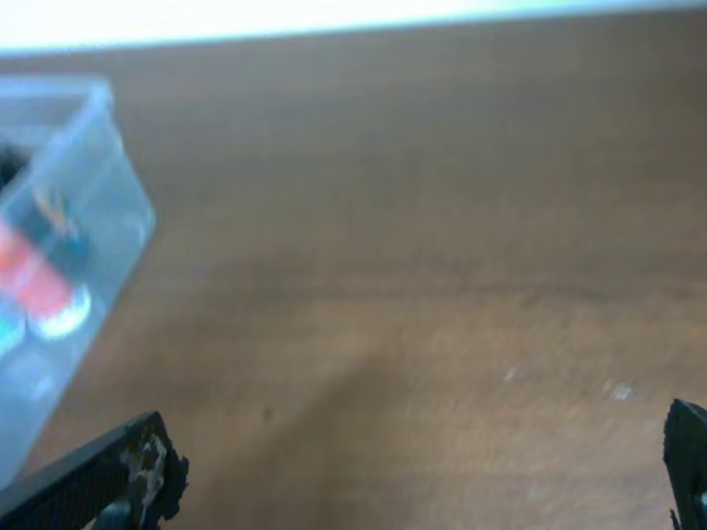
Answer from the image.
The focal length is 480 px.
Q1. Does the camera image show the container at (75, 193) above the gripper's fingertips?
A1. Yes.

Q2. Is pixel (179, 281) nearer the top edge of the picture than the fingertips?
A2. Yes.

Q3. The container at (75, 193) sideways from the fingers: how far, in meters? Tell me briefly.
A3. Relative to the jaws, the side-to-side position of the container at (75, 193) is 0.180 meters left.

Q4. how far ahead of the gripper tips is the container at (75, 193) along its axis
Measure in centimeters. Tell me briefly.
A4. The gripper's remaining advance to be level with the container at (75, 193) is 18.2 centimeters.

